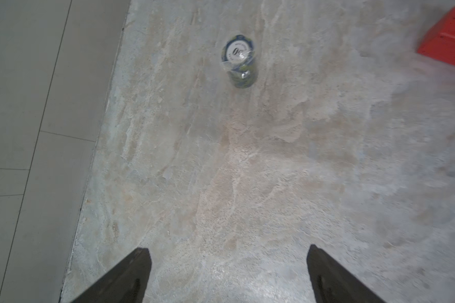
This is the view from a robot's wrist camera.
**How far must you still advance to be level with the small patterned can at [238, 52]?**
16.0 centimetres or so.

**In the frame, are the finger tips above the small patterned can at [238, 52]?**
No.

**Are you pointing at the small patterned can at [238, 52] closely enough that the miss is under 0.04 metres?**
no

